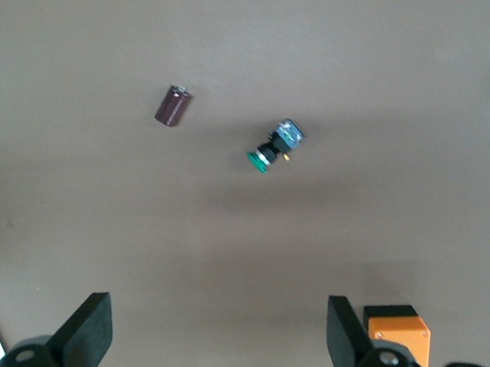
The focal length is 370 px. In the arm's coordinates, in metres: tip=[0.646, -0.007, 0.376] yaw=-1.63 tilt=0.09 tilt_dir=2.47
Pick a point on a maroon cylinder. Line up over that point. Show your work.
Maroon cylinder: at (171, 106)
Where the gripper would land: (250, 160)
Error right in the image: about -0.105 m
Error up in the image: about 0.080 m
Image right, in the arm's axes = (cos(yaw), sin(yaw)) = (cos(-1.63), sin(-1.63)) = (-0.059, -0.998)
Image up, in the arm's axes = (-sin(yaw), cos(yaw)) = (0.998, -0.059)
Move = error right * image right + error up * image up = -0.105 * (-0.059, -0.998) + 0.080 * (0.998, -0.059) = (0.086, 0.100) m
Goal = tip + move = (0.646, -0.007) + (0.086, 0.100) = (0.732, 0.093) m
Length of the move = sqrt(0.086^2 + 0.100^2) = 0.132 m
Lined up before the move (within 0.02 m)? 0.132 >= 0.02, so no
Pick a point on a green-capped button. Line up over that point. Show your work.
Green-capped button: at (273, 145)
Where the gripper would land: (250, 160)
Error right in the image: about 0.033 m
Error up in the image: about 0.024 m
Image right, in the arm's axes = (cos(yaw), sin(yaw)) = (cos(-1.63), sin(-1.63)) = (-0.059, -0.998)
Image up, in the arm's axes = (-sin(yaw), cos(yaw)) = (0.998, -0.059)
Move = error right * image right + error up * image up = 0.033 * (-0.059, -0.998) + 0.024 * (0.998, -0.059) = (0.022, -0.034) m
Goal = tip + move = (0.646, -0.007) + (0.022, -0.034) = (0.668, -0.041) m
Length of the move = sqrt(0.022^2 + (-0.034)^2) = 0.040 m
Lined up before the move (within 0.02 m)? 0.040 >= 0.02, so no
